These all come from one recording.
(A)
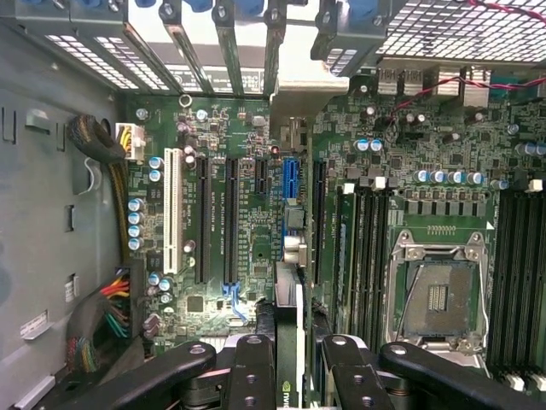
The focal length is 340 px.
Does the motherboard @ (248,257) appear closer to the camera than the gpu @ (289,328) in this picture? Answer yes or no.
No
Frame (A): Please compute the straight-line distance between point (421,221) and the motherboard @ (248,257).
Taking depth into account, point (421,221) and the motherboard @ (248,257) are 13.1cm apart.
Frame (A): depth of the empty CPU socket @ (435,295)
The camera is separated from the empty CPU socket @ (435,295) by 25.3cm.
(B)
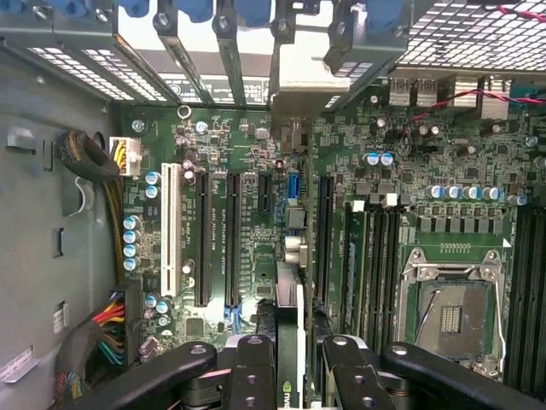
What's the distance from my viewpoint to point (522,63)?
The depth at point (522,63) is 18.2cm.
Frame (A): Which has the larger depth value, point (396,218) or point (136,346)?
Between point (396,218) and point (136,346), the one lying at greater depth is point (396,218).
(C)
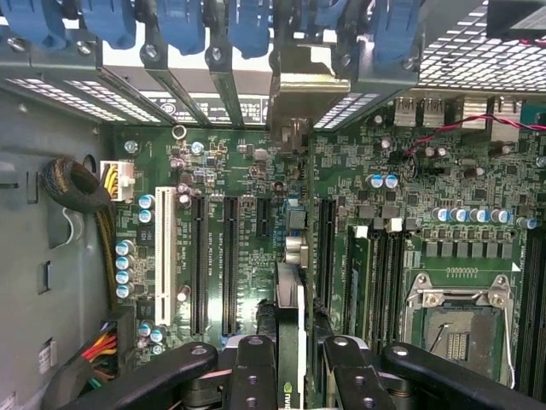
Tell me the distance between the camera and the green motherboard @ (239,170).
The image puts the green motherboard @ (239,170) at a depth of 21.6cm.
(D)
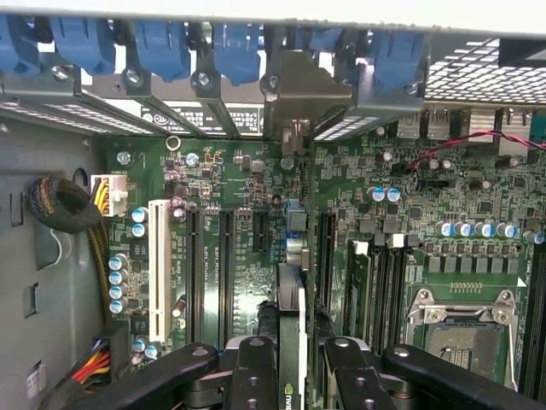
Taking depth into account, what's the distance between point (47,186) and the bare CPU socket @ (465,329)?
The Euclidean distance from point (47,186) to the bare CPU socket @ (465,329) measures 25.6cm.
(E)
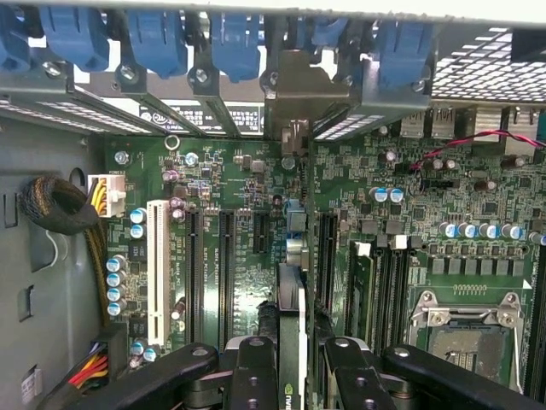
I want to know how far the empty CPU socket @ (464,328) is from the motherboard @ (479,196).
The distance from the empty CPU socket @ (464,328) to the motherboard @ (479,196) is 8.6cm.
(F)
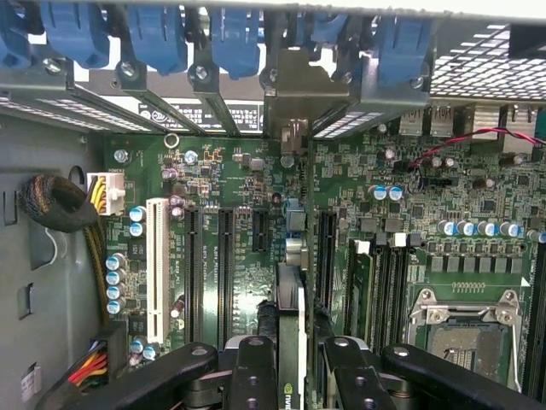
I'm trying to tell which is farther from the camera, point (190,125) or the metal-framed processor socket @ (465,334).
Of point (190,125) and the metal-framed processor socket @ (465,334), the one sitting further away is the metal-framed processor socket @ (465,334).
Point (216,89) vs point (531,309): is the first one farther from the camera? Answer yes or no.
No
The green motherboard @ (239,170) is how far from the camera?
In camera coordinates, the green motherboard @ (239,170) has a depth of 20.4cm.
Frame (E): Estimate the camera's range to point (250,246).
The depth at point (250,246) is 20.9cm.
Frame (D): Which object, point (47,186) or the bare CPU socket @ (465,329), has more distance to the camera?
As for point (47,186) and the bare CPU socket @ (465,329), the farther away is the bare CPU socket @ (465,329).
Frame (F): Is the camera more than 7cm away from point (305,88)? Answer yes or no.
Yes
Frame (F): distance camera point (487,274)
Point (487,274) is at a depth of 21.5cm.
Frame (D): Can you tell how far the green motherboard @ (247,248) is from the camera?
The distance between the lens and the green motherboard @ (247,248) is 21.3cm.
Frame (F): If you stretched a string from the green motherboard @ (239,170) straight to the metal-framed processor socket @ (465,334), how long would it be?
Between the green motherboard @ (239,170) and the metal-framed processor socket @ (465,334), the distance is 18.1cm.
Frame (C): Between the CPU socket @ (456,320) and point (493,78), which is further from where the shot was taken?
Seen from the camera, of point (493,78) and the CPU socket @ (456,320) the further one is the CPU socket @ (456,320).
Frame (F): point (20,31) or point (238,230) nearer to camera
In the depth comparison of point (20,31) and point (238,230), the closer one is point (20,31).
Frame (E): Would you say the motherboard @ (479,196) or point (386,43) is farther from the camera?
Between the motherboard @ (479,196) and point (386,43), the one lying at greater depth is the motherboard @ (479,196).
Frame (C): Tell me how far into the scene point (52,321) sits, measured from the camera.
The z-distance from the camera to point (52,321) is 16.4cm.
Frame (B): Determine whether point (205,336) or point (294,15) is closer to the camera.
Of point (294,15) and point (205,336), the one nearer the lens is point (294,15).
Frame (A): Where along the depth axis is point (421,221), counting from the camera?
The camera sees point (421,221) at a depth of 24.9cm.
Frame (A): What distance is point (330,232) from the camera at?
From where the picture was taken, point (330,232) is about 24.6cm away.
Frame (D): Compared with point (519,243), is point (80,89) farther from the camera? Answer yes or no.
No
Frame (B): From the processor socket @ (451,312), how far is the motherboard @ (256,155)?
In the real scene, the processor socket @ (451,312) and the motherboard @ (256,155) are separated by 17.8cm, point to point.
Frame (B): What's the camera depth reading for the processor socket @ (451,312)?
The processor socket @ (451,312) appears at a camera distance of 23.9cm.
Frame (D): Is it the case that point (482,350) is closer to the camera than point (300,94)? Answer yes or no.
No
